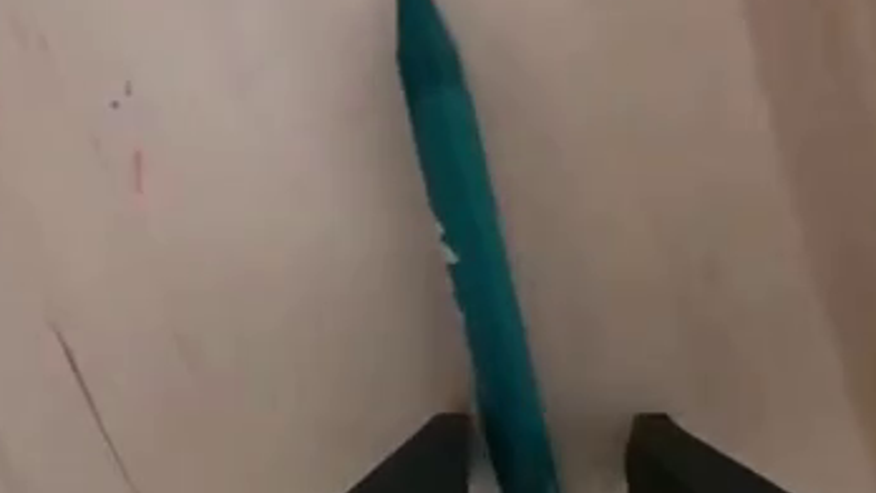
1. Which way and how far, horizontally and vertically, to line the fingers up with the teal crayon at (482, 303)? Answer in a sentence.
For a straight-on approach to the teal crayon at (482, 303), shift the end effector 1.0 cm left and 1.9 cm up.
